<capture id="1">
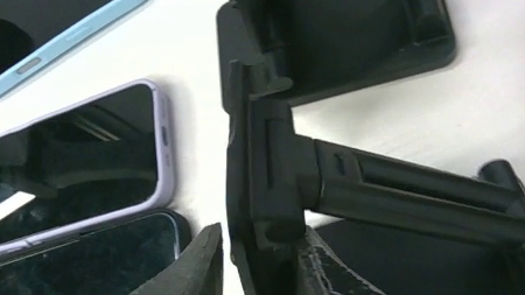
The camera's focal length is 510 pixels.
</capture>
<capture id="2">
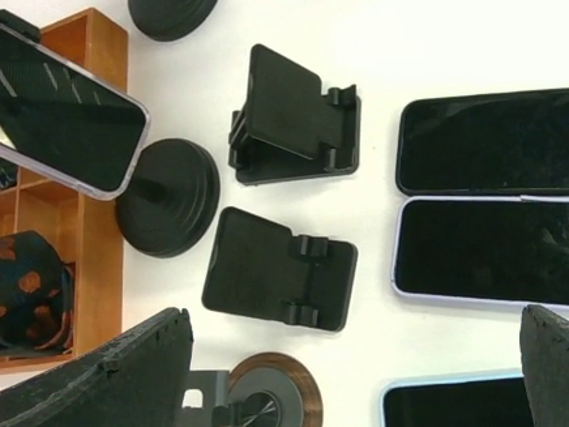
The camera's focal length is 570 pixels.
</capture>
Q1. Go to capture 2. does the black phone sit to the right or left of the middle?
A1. right

